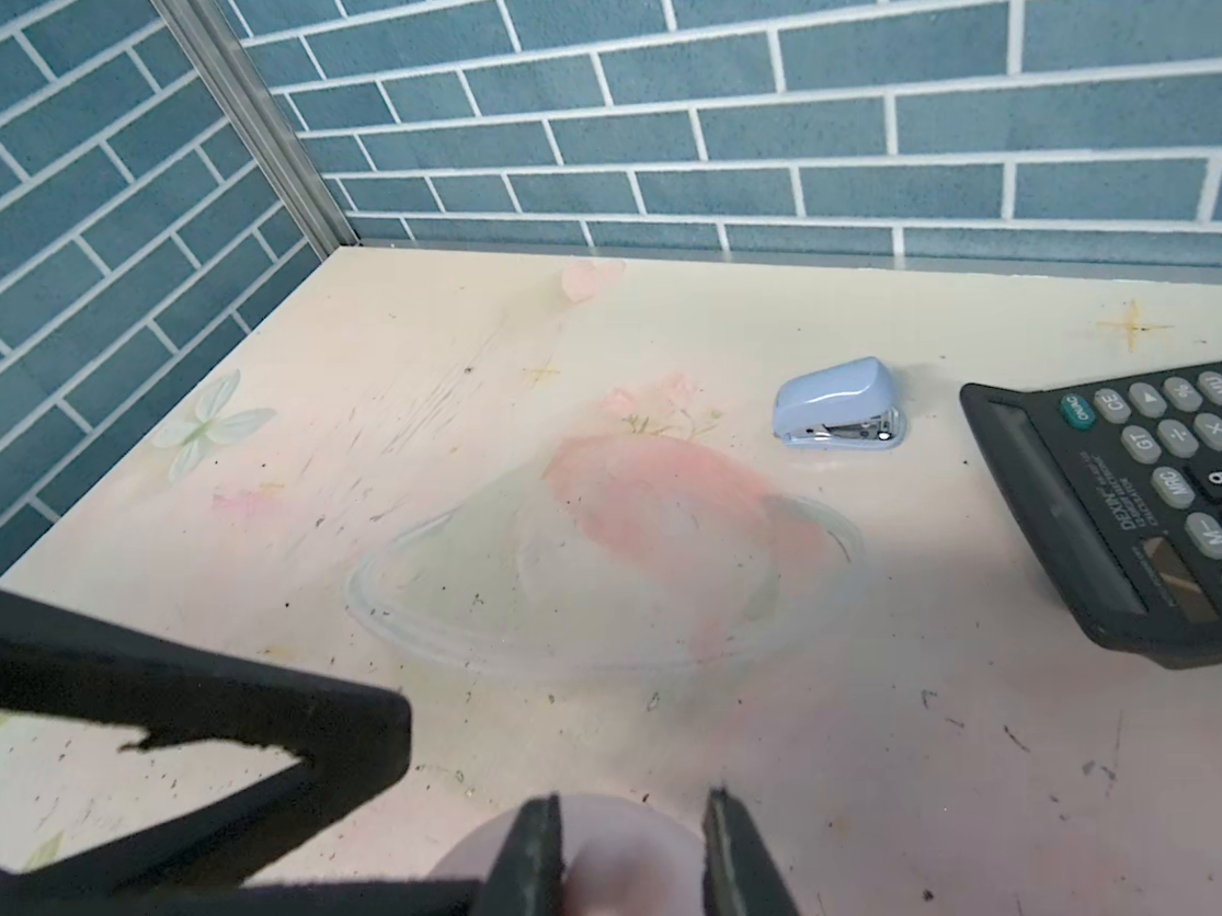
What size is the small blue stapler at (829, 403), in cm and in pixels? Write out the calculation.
Physical size ≈ 5.7 cm
Opposite edges: (776, 403), (898, 403)
Apparent size = 898 − 776 = 122 px
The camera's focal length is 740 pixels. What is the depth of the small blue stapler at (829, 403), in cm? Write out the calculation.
Depth = focal length × physical size / apparent size = 740 × 5.7 / 122 = 34.6 cm
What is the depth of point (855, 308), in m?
0.44
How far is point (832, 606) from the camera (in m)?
0.32
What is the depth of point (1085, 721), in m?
0.26
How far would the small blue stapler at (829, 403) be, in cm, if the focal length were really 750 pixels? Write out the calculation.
Depth = focal length × physical size / apparent size = 750 × 5.7 / 122 = 35.0 cm
